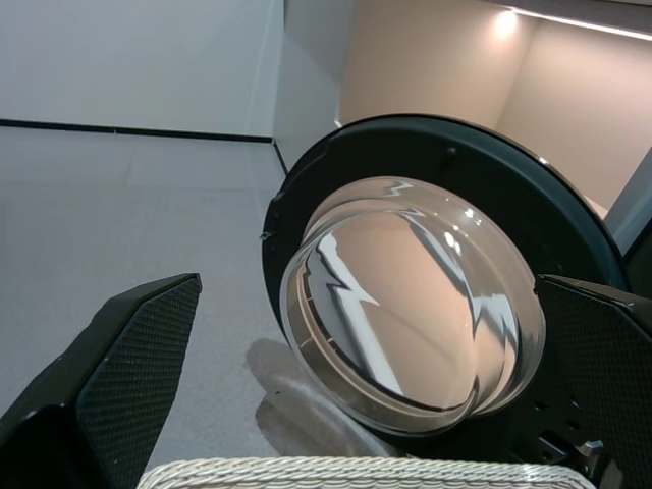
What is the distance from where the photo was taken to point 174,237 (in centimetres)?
109.8

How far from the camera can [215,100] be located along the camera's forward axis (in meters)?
1.618

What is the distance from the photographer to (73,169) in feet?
4.186

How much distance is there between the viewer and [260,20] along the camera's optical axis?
4.873 feet

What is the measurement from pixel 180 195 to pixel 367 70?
699 millimetres

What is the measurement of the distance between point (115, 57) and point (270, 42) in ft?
1.849

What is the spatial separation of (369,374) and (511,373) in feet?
0.481

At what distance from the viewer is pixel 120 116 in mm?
1553

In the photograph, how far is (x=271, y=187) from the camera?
57.28 inches

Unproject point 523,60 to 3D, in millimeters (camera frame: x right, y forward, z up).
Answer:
(543, 1081, 516)

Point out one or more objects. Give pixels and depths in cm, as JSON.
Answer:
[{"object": "round door", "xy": [408, 316], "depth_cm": 39.8}]

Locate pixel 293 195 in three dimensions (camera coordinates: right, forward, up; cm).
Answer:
(-3.5, 47.2, 6.4)

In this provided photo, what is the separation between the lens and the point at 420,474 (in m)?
0.346

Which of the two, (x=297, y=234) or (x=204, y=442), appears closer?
(x=297, y=234)

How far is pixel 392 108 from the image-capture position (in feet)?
3.404

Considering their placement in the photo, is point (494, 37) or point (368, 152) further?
point (494, 37)

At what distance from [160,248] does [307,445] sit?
25.07 inches

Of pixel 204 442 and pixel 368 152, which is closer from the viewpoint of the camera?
pixel 368 152
